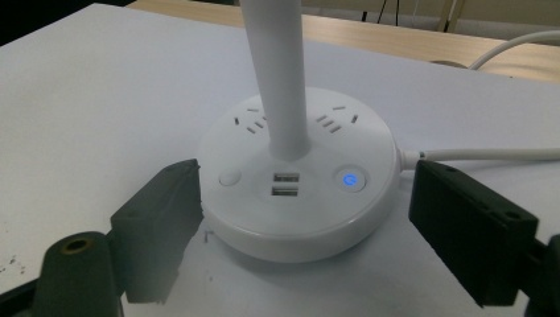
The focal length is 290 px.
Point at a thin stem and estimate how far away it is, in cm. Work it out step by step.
Location: (276, 79)
Opposite edges: (256, 80), (303, 77)
Apparent span = √((303 - 256)² + (80 - 77)²) = 47 px
Physical span ≈ 2.0 cm
Distance = focal length × physical span / apparent span = 290 × 2.0 / 47 = 12.3 cm
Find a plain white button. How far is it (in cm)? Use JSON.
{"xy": [229, 177], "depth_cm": 15.1}
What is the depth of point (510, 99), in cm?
20.7
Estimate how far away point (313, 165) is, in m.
0.149
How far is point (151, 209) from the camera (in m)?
0.068
